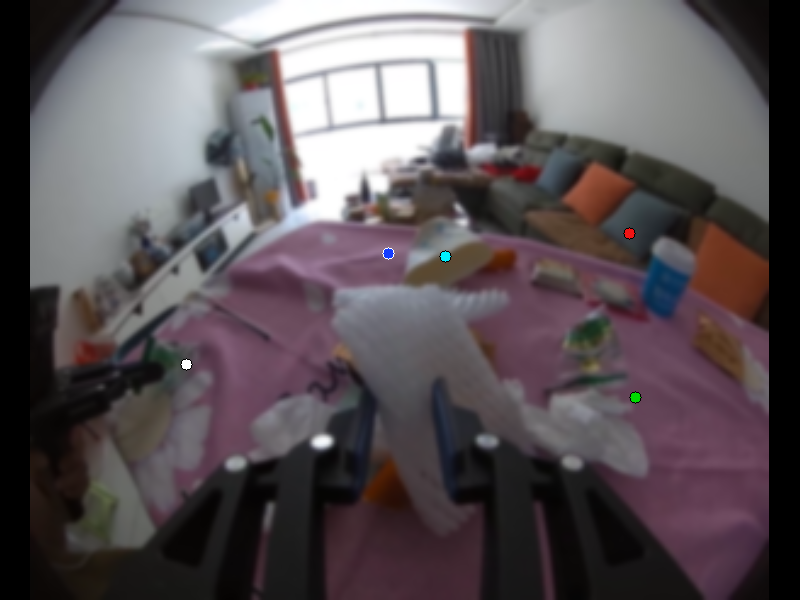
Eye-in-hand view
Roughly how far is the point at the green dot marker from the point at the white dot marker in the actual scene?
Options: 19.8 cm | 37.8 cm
37.8 cm

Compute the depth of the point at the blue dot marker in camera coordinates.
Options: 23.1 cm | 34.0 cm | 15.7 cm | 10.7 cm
34.0 cm

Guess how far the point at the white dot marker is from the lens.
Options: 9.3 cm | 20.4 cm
20.4 cm

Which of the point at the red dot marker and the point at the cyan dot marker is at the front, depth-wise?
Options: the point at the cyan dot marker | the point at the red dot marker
the point at the cyan dot marker

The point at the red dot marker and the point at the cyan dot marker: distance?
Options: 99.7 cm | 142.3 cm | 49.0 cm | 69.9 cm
142.3 cm

